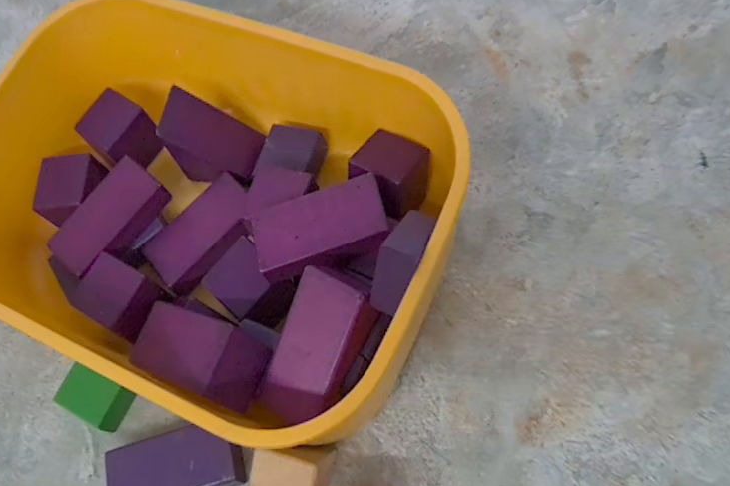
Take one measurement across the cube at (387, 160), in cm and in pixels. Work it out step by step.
Actual span ≈ 3.5 cm
Edge pixels: (366, 141), (425, 196)
Span in pixels = √((425 - 366)² + (196 - 141)²) = 81 px
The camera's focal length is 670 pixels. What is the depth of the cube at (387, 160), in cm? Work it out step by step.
Depth = focal length · actual span / span in pixels = 670 · 3.5 / 81 = 29.0 cm
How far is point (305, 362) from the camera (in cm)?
27.7
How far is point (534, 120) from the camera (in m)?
0.35
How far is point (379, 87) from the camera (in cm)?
30.0
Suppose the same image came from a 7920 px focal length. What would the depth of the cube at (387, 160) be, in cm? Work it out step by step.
Depth = focal length · actual span / span in pixels = 7920 · 3.5 / 81 = 342.2 cm
